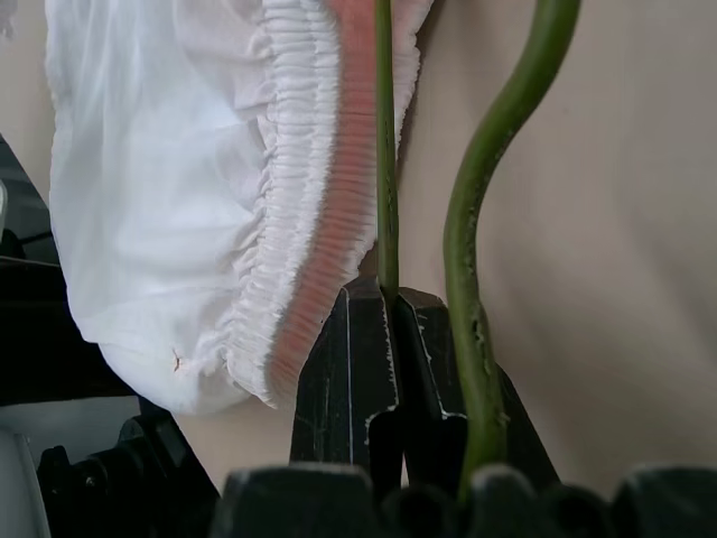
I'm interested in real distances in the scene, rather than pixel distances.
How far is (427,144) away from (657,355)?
0.253 ft

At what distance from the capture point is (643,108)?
0.324 ft

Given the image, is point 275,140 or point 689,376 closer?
point 689,376

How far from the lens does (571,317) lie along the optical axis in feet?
0.35

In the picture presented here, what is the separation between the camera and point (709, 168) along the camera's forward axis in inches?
3.61

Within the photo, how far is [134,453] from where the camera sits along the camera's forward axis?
376 mm

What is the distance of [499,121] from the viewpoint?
2.19 inches

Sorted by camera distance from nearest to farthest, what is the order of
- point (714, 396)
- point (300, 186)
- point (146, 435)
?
point (714, 396), point (300, 186), point (146, 435)

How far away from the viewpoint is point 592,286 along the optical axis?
0.10m

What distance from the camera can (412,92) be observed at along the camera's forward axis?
12.6 cm

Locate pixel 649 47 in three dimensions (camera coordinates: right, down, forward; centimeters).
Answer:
(6.6, -5.0, 9.8)

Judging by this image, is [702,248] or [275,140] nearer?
[702,248]

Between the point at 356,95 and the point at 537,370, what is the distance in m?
0.09

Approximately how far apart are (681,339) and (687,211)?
2.8 centimetres

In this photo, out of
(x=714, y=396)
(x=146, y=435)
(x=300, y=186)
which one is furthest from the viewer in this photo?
(x=146, y=435)

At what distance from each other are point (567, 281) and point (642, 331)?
19 mm

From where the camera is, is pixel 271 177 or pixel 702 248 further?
pixel 271 177

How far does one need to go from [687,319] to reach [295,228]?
3.81 inches

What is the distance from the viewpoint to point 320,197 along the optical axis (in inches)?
4.90

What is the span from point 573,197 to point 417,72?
0.06 m

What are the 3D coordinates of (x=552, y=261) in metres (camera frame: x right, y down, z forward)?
(0.050, -0.002, 0.110)

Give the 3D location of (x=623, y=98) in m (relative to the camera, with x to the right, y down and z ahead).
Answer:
(0.063, -0.040, 0.101)

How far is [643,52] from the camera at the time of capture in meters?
0.10
